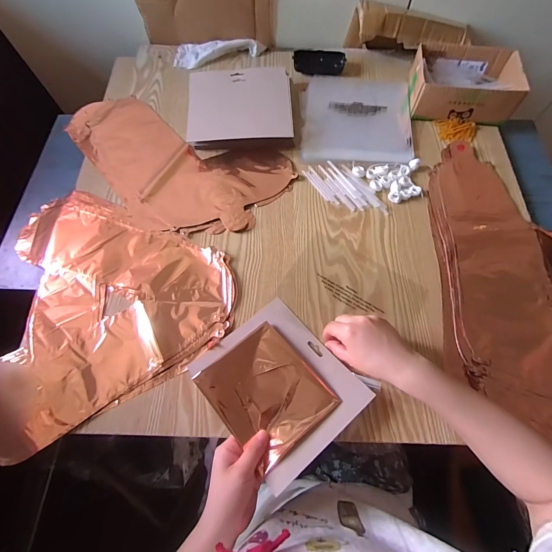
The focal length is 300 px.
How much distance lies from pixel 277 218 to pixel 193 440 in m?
0.71

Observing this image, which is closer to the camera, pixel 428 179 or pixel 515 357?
pixel 515 357

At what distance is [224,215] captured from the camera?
0.53m

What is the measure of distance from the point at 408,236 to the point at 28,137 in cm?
111.3

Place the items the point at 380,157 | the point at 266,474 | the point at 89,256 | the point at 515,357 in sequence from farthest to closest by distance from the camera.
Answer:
the point at 380,157
the point at 89,256
the point at 515,357
the point at 266,474

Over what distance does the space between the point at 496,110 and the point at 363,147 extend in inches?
9.91

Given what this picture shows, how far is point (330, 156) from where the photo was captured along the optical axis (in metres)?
0.57

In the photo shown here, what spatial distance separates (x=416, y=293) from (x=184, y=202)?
1.376 ft

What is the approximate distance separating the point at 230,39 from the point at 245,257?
1.855 feet

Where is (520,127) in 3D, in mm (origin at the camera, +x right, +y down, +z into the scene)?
(486, -296, 604)

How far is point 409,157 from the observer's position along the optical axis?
565 mm

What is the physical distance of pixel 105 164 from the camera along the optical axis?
1.924ft

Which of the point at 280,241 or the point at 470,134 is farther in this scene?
the point at 470,134

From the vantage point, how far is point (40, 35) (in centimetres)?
79.7

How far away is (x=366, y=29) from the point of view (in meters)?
0.63

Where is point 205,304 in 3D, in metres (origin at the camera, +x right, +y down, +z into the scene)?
(-0.107, 0.043, 0.462)

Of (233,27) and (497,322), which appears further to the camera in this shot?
(233,27)

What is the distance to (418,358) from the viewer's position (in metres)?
0.35

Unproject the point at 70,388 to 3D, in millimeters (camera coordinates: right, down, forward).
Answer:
(-284, 156, 419)

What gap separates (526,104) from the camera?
800 millimetres

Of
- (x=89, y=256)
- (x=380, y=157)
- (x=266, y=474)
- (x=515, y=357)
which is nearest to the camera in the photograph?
(x=266, y=474)

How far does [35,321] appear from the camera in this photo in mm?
458

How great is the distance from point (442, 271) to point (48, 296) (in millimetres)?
616
